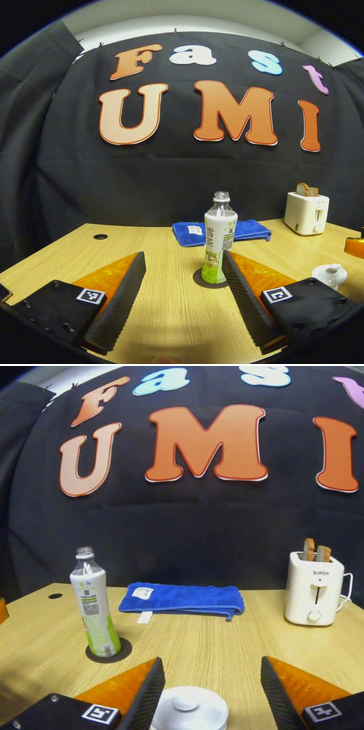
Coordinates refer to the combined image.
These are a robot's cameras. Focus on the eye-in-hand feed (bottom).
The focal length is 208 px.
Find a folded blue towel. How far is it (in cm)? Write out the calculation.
Pixel: (180, 598)
Opposite edges: (122, 598), (244, 604)
Size in pixels = √((244 − 122)² + (604 − 598)²) = 122 px
Physical size ≈ 32.6 cm
Depth = focal length × physical size ÷ size in pixels = 208 × 32.6 ÷ 122 = 55.6 cm
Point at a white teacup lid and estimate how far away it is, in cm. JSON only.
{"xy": [188, 715], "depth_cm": 14.4}
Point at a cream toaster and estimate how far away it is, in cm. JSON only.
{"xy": [314, 590], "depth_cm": 40.8}
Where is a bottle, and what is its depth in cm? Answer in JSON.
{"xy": [92, 603], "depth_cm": 27.2}
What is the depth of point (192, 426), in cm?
48.8
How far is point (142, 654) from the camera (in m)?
0.328
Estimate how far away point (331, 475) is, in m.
0.506
